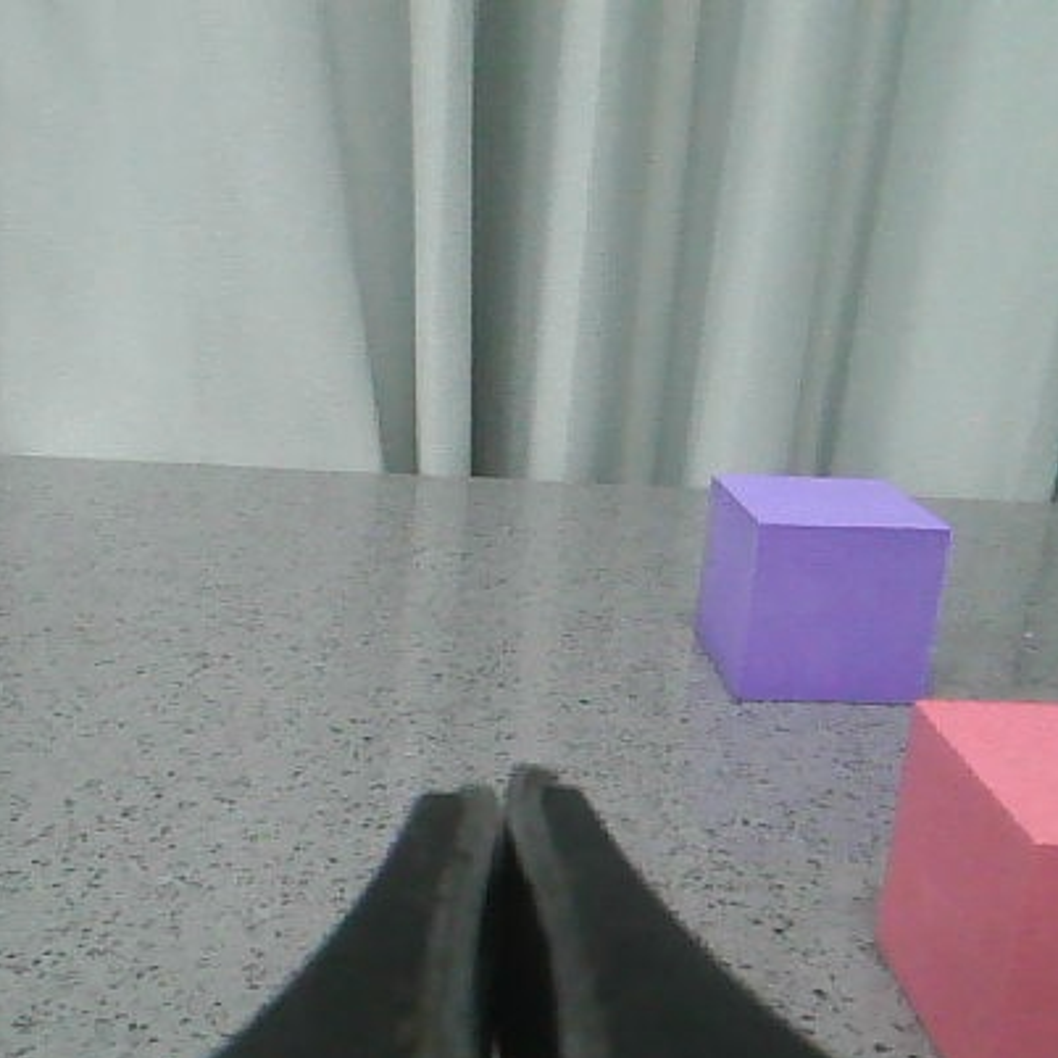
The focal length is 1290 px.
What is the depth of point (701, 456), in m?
0.685
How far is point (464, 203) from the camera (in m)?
0.626
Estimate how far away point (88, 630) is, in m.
0.437
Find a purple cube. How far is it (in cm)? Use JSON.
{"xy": [825, 567], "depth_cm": 39.9}
